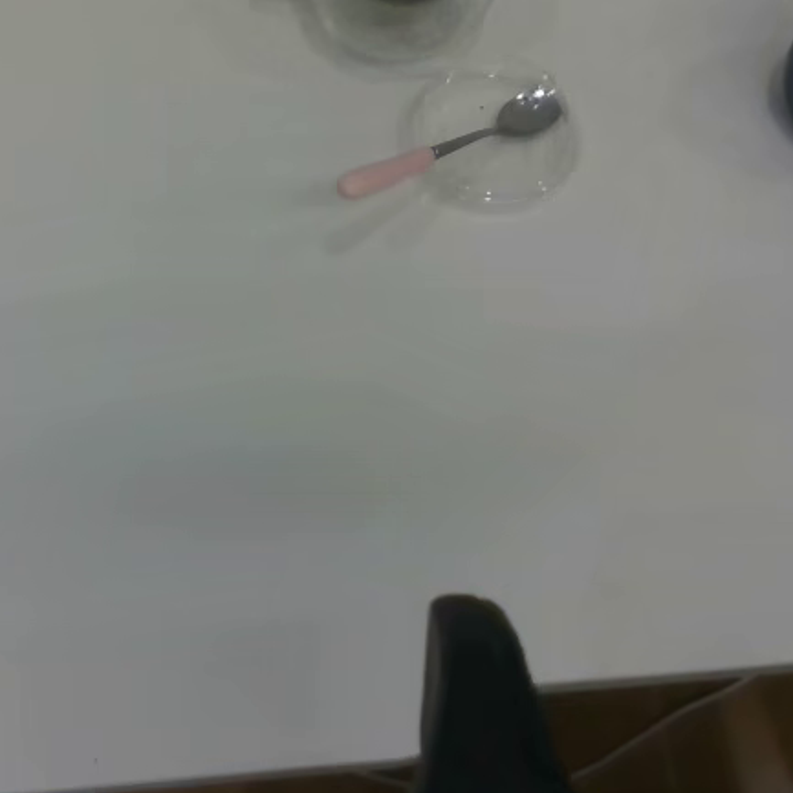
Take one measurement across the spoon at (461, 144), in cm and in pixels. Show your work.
Physical span ≈ 12.6 cm
Edges: (345, 197), (558, 100)
Apparent span = sqrt((558 - 345)^2 + (197 - 100)^2) = 234 px
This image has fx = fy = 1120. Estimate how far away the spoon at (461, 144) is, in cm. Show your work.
Distance from the camera = focal length * physical span / apparent span = 1120 * 12.6 / 234 = 60.3 cm
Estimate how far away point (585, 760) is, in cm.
130.4
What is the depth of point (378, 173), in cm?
56.8
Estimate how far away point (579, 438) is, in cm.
50.9
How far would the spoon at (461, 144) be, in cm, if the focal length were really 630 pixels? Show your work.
Distance from the camera = focal length * physical span / apparent span = 630 * 12.6 / 234 = 33.9 cm
